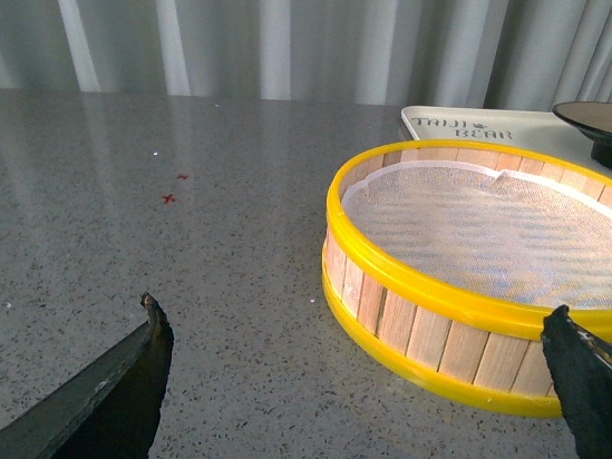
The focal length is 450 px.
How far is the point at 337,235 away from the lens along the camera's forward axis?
25.8cm

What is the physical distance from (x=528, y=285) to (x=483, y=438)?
0.338 feet

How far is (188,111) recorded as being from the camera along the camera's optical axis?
64.1 cm

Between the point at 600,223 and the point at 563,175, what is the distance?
1.87 inches

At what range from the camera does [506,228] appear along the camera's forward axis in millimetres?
330

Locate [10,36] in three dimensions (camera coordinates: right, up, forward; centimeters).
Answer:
(-44.3, 29.0, 67.3)

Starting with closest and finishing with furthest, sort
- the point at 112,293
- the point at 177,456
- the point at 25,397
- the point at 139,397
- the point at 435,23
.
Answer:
the point at 139,397
the point at 177,456
the point at 25,397
the point at 112,293
the point at 435,23

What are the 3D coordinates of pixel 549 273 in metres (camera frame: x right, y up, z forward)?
(0.158, -0.029, 0.284)

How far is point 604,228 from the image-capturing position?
1.047 ft

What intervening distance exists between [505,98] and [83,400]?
2.546 feet

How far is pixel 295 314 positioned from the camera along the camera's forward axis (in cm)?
28.5

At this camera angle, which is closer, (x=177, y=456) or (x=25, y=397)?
(x=177, y=456)

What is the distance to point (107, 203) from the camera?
0.40 metres

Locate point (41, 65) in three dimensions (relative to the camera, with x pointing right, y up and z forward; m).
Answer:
(-0.417, 0.259, 0.707)

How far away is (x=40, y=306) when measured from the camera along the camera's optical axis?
0.28 meters

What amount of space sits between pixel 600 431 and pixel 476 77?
68.1cm

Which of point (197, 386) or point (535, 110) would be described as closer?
point (197, 386)

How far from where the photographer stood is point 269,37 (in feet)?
2.17

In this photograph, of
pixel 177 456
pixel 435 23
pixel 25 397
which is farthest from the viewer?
pixel 435 23

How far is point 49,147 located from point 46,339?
1.073 feet

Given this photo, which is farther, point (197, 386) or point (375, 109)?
point (375, 109)

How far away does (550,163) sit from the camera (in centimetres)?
35.3

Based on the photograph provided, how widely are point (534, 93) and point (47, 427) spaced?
77.6cm
